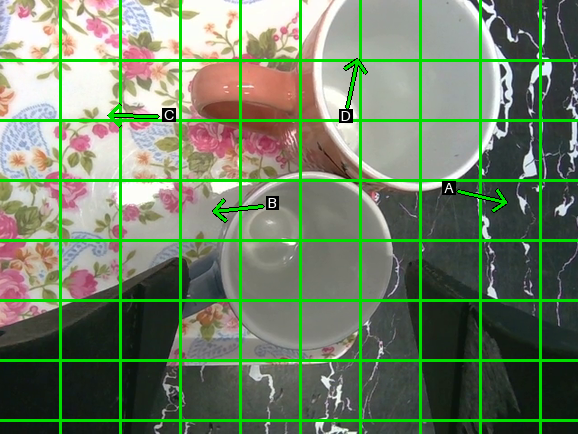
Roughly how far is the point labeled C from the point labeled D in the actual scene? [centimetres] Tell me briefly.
Best guess: 13.2 centimeters.
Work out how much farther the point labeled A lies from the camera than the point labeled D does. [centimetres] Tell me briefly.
Estimated 8.3 centimeters.
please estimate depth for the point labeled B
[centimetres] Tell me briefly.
22.6 centimeters, roughly.
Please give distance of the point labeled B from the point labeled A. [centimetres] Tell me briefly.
Estimated: 21.2 centimeters.
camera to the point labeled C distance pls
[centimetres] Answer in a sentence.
The camera is 21.1 centimeters from the point labeled C.
